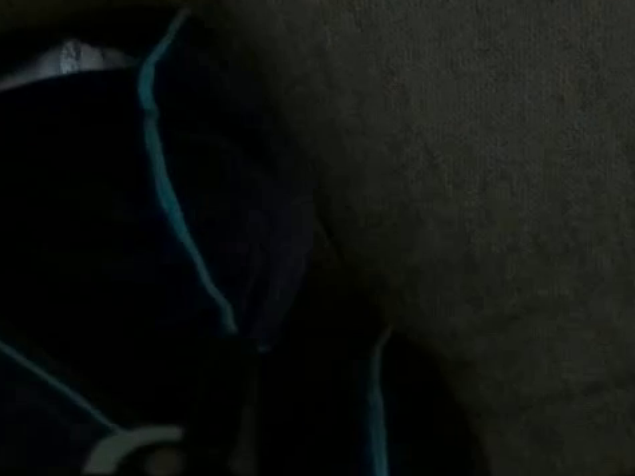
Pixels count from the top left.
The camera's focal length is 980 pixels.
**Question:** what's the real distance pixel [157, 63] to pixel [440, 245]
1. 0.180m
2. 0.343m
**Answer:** 1

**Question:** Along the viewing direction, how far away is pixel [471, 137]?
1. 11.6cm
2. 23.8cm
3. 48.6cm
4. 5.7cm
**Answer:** 3

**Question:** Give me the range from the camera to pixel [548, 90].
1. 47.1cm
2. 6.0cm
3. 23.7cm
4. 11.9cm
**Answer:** 1

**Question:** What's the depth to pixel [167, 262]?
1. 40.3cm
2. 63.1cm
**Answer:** 1

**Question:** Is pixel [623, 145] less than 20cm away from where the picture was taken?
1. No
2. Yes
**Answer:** 1

